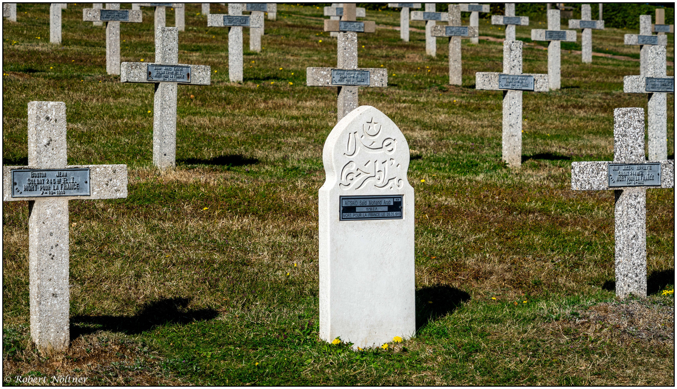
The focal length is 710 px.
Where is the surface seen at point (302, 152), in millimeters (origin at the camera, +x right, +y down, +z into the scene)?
(-622, -719, 12312)

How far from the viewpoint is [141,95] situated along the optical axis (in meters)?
16.0

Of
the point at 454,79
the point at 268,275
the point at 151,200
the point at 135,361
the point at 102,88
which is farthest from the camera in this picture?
the point at 454,79

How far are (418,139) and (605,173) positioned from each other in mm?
7996

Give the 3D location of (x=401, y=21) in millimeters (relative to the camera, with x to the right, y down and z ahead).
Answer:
(2597, -7155, 29531)

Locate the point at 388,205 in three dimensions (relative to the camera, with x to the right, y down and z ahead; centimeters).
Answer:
(38, 8, 545)

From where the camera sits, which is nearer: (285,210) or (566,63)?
(285,210)

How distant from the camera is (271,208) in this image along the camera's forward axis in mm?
9016

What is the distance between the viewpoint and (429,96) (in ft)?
60.9

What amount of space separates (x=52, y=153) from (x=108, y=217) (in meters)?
3.42

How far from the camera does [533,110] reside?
18.3 meters

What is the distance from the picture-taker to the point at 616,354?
531cm

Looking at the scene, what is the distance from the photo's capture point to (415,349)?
5.44m

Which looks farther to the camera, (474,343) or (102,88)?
(102,88)

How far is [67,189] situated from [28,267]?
172 centimetres

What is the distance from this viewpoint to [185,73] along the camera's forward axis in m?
11.0

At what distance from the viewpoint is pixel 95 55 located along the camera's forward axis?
20.2 metres

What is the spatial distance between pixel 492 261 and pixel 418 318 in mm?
1804

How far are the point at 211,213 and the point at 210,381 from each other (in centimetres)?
402

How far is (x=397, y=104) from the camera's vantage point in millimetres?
17375

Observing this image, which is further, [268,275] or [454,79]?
[454,79]

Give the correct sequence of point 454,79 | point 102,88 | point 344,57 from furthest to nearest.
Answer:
point 454,79 → point 102,88 → point 344,57

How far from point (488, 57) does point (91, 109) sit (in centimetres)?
1620
